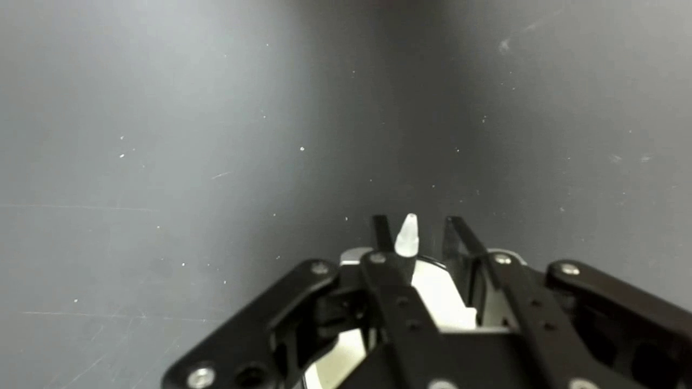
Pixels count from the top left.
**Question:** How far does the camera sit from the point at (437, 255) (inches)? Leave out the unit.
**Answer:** 11.2

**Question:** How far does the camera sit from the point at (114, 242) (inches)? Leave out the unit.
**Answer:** 10.0

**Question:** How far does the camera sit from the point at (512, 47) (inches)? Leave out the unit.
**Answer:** 13.1

